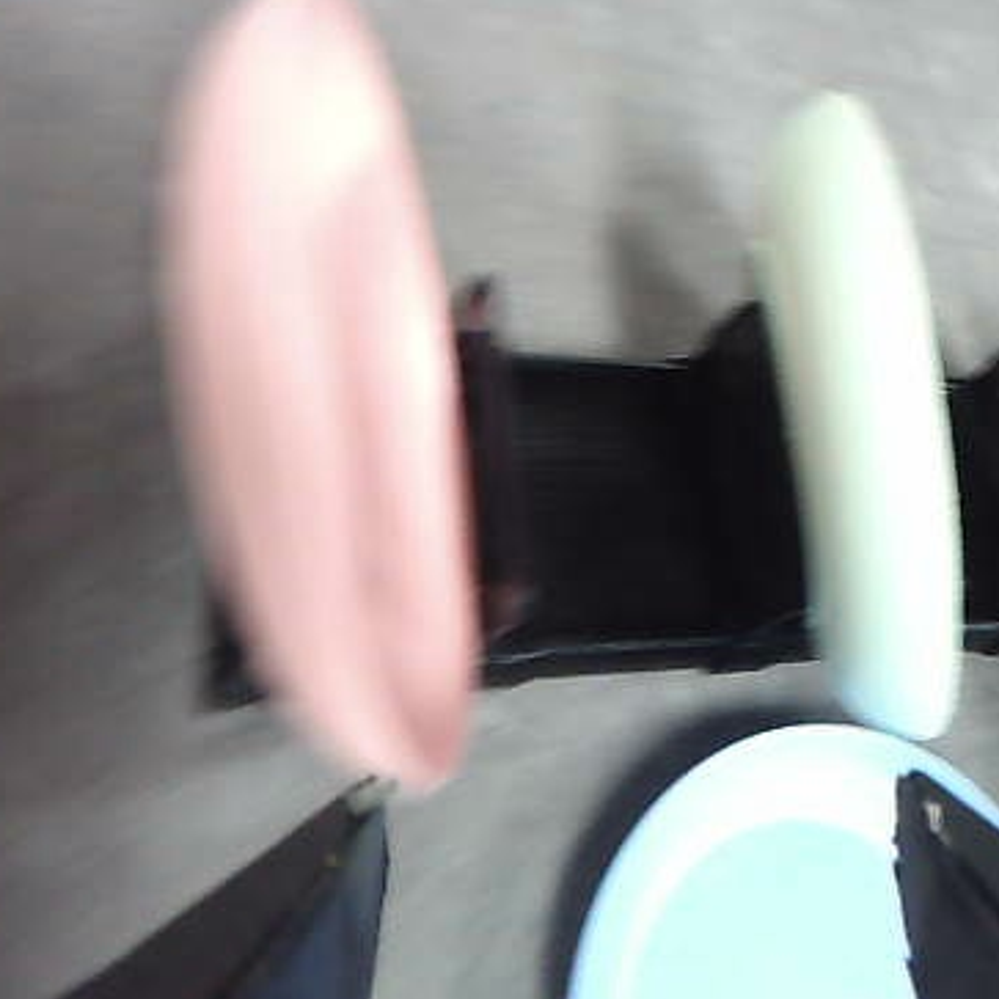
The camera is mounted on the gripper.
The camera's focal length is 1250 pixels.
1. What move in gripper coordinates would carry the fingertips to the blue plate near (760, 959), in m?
0.038 meters right, then 0.214 meters down, then 0.235 meters forward
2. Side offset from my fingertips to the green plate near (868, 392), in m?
0.055 meters right
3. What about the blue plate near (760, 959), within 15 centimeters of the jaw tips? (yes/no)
no
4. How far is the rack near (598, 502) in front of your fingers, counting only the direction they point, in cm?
31.2 centimeters
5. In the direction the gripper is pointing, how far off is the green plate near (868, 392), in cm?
19.6 centimeters
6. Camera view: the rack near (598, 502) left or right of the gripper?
left
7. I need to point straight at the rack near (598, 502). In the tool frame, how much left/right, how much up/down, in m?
0.017 meters left, then 0.080 meters down
